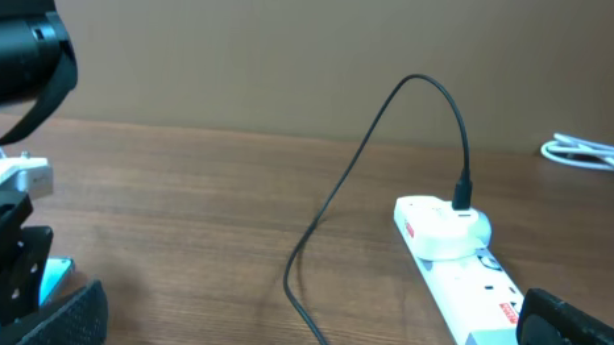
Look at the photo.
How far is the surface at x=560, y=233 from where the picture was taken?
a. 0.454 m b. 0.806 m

a. 0.454 m

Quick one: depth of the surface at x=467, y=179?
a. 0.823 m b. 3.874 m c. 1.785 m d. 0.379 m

d. 0.379 m

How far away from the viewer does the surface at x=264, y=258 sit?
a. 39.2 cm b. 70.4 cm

a. 39.2 cm

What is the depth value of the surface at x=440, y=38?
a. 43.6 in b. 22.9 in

b. 22.9 in

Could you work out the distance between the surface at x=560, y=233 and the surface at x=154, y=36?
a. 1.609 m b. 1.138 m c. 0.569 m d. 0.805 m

c. 0.569 m

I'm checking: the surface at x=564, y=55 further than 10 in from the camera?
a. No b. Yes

b. Yes

